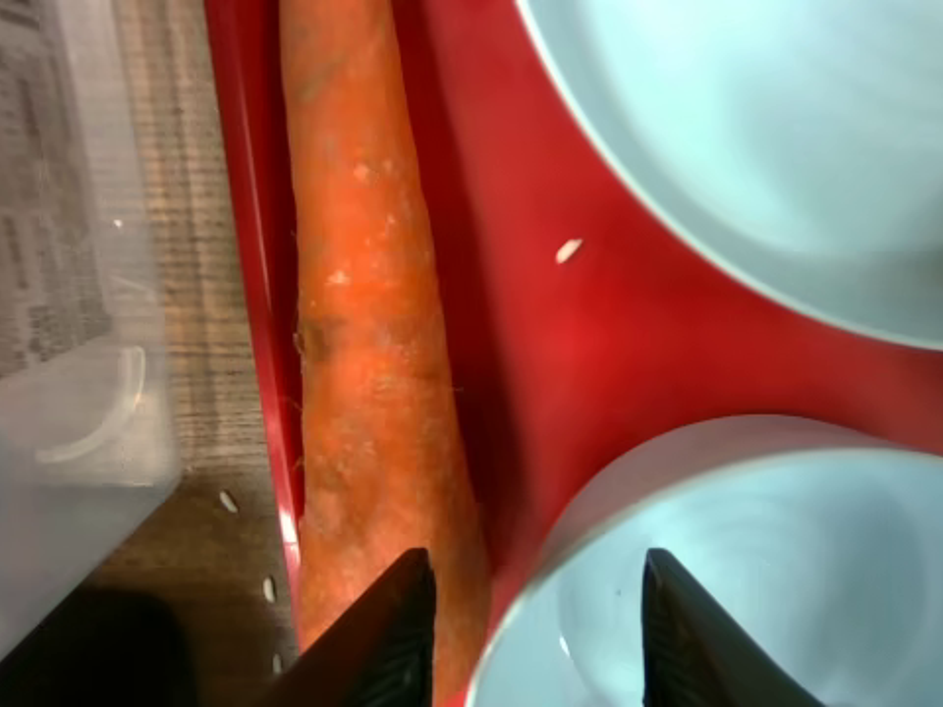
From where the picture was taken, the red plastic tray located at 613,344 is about 14cm away.
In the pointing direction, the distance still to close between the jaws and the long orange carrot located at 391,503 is 2cm.
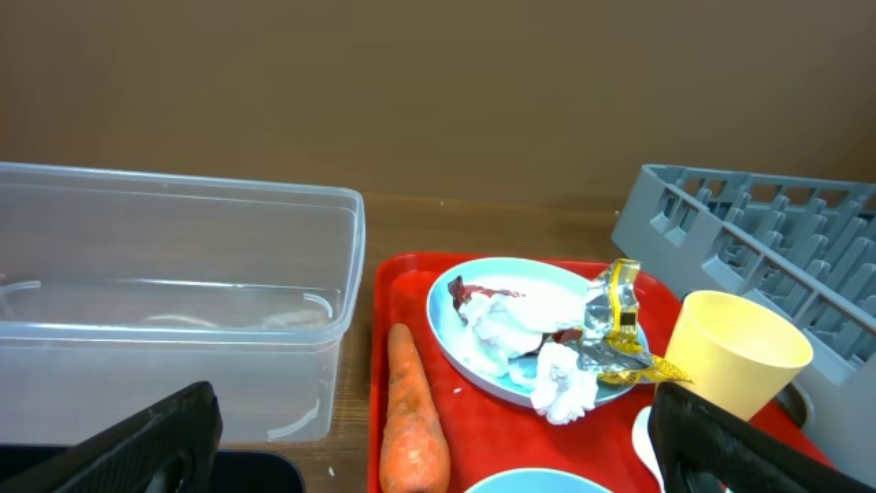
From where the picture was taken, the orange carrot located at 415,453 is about 23cm away.
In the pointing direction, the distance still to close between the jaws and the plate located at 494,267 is 32cm.
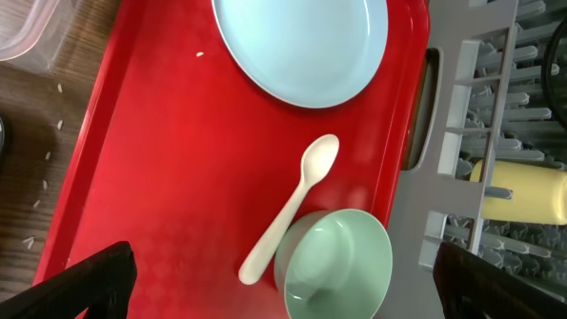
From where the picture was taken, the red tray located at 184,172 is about 25cm away.
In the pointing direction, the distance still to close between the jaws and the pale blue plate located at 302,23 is 25cm.
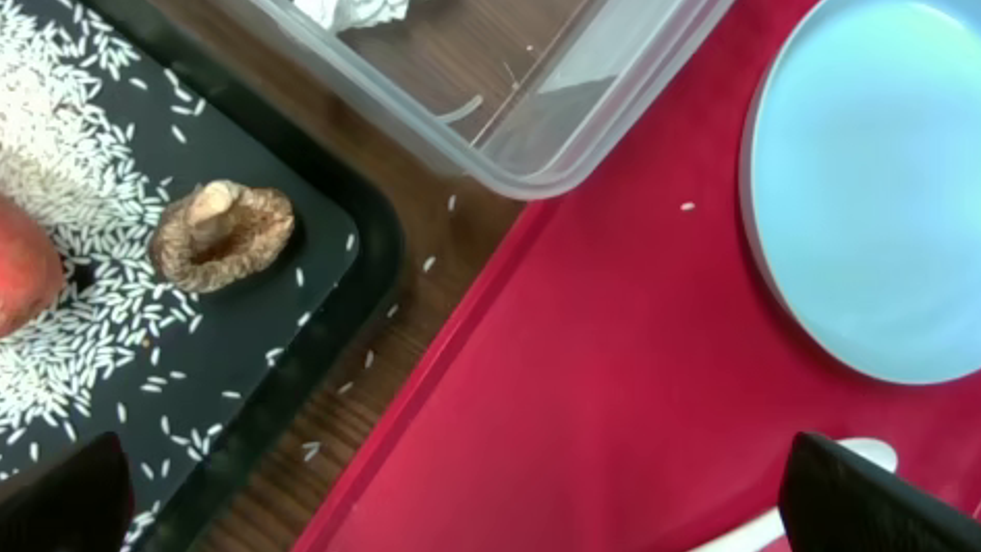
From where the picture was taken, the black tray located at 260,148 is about 24cm away.
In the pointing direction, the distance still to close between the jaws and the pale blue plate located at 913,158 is 23cm.
